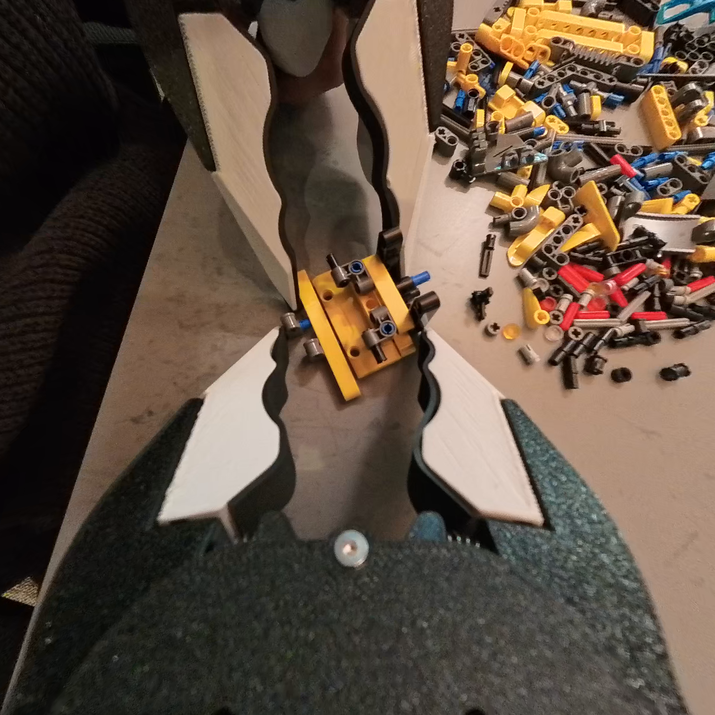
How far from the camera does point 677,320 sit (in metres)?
0.154

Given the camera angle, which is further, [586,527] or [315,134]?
[315,134]

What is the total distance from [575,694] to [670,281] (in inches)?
7.76

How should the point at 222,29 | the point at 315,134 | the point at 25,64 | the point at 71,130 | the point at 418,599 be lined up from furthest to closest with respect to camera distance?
the point at 315,134 → the point at 71,130 → the point at 25,64 → the point at 222,29 → the point at 418,599

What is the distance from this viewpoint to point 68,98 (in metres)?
0.137

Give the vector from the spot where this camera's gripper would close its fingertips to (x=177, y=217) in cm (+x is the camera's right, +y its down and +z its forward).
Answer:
(-10.1, -6.4, 1.6)

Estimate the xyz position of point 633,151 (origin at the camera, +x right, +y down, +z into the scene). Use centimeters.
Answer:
(16.1, -12.0, 17.5)

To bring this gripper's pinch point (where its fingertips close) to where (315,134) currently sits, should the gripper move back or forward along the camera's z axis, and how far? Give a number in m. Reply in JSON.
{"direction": "forward", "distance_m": 0.029}

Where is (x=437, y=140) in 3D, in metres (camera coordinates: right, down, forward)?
(0.046, -0.127, 0.175)

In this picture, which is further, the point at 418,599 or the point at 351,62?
the point at 351,62

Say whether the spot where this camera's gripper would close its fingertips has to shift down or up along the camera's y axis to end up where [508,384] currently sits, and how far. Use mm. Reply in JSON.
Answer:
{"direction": "down", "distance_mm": 28}

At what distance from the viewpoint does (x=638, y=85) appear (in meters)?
0.182

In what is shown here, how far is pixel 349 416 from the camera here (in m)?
0.147

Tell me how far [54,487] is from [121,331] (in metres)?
0.087

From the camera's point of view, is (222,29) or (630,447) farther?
(630,447)

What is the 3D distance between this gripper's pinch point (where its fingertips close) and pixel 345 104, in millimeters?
148

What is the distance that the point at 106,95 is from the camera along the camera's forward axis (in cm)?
15.7

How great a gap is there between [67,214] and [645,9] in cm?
36.7

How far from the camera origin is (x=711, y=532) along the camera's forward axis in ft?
0.446

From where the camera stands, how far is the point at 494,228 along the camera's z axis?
17.0 cm

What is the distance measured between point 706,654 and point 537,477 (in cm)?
15.4

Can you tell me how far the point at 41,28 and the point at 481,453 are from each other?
22.9 cm

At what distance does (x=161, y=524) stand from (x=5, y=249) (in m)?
0.151

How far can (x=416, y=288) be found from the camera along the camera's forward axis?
0.152 meters

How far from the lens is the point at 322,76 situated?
140 mm

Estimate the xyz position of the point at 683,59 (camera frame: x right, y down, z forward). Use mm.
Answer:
(203, -185, 186)

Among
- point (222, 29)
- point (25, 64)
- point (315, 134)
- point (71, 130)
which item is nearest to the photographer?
point (222, 29)
